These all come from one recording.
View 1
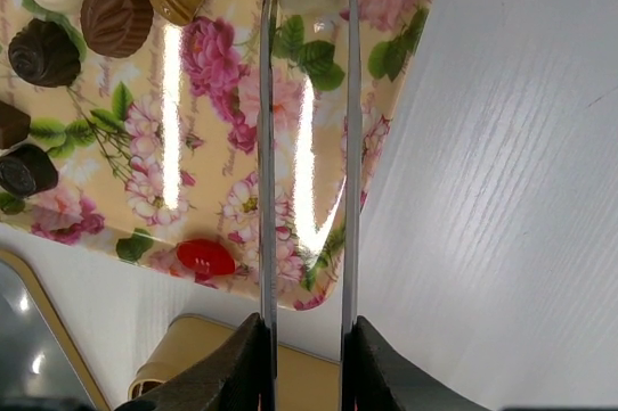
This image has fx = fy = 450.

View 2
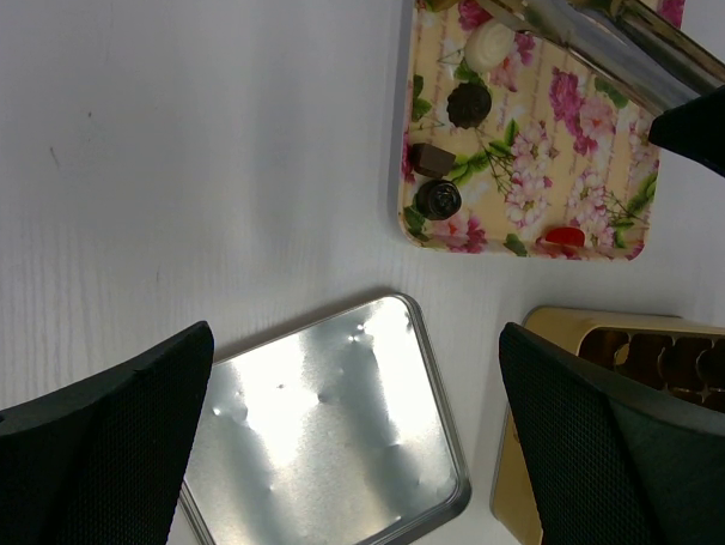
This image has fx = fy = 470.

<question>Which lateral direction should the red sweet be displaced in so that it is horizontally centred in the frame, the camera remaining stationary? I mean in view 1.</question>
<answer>Right</answer>
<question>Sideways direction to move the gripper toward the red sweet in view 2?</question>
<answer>Right</answer>
